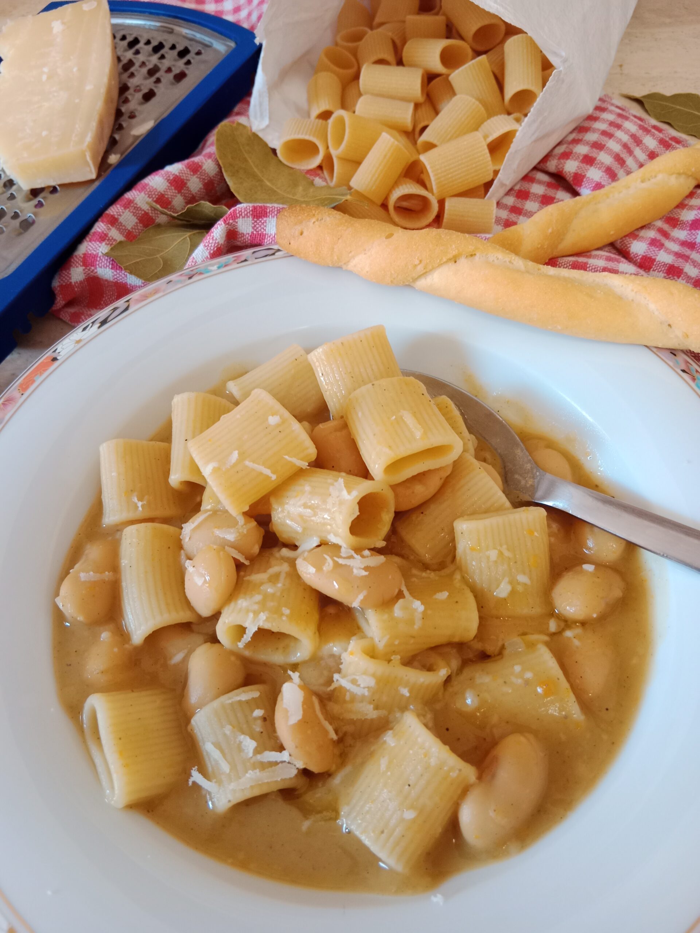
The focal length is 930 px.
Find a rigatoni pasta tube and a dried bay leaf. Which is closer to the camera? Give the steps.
Rigatoni pasta tube: at (406, 795), depth ≈ 19.8 cm
Dried bay leaf: at (266, 172), depth ≈ 31.8 cm
Comparison: 19.8 < 31.8
Answer: rigatoni pasta tube
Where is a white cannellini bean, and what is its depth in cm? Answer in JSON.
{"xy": [504, 791], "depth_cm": 19.7}
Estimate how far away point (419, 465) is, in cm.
23.3
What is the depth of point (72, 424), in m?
0.246
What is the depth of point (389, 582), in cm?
21.7
